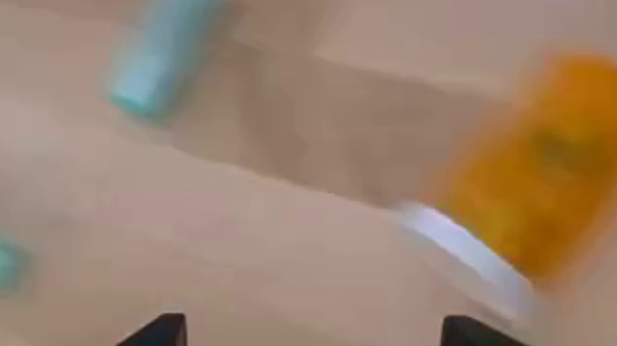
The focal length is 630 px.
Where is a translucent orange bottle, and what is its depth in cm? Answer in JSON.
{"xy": [525, 194], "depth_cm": 18.2}
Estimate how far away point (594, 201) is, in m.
0.18
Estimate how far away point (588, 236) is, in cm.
18.8
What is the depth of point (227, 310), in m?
0.23
